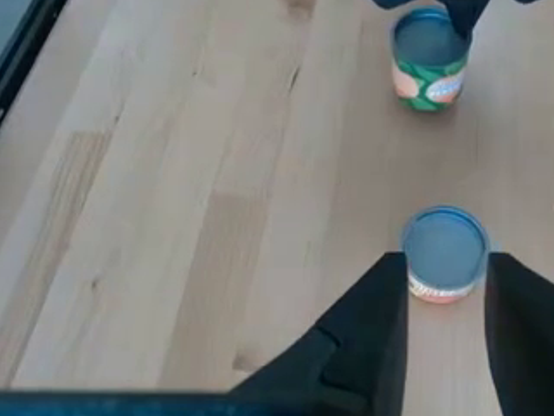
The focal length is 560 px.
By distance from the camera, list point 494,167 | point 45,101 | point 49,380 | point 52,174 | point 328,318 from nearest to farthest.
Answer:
point 328,318 < point 49,380 < point 494,167 < point 52,174 < point 45,101

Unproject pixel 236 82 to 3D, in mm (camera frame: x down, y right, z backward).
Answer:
(-112, -34, -506)

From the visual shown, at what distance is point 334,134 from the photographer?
0.471 m

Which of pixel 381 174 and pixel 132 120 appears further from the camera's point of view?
pixel 132 120

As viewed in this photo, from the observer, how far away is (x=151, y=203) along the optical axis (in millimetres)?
459

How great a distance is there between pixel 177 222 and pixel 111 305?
0.075 metres

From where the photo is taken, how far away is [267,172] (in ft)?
1.512

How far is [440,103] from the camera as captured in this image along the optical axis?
45.2cm

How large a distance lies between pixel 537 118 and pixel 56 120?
16.34 inches

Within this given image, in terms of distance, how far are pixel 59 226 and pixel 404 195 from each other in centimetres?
26.6

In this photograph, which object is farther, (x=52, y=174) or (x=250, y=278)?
(x=52, y=174)

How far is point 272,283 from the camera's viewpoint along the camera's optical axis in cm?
41.7

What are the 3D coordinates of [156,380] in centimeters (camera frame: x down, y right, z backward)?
(11.5, -7.8, -39.6)

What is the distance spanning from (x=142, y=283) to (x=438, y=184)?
23.8 cm

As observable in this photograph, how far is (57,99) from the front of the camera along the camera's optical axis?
1.700ft

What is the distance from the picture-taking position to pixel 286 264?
0.422 meters

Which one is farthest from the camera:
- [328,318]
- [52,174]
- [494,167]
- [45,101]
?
[45,101]

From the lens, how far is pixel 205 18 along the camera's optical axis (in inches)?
21.52

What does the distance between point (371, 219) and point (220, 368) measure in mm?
154

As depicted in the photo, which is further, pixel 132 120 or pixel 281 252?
pixel 132 120

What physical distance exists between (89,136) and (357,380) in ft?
1.546

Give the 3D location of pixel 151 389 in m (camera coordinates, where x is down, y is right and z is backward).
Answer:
(0.120, -0.081, -0.394)

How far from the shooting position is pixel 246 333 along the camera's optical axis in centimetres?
40.3
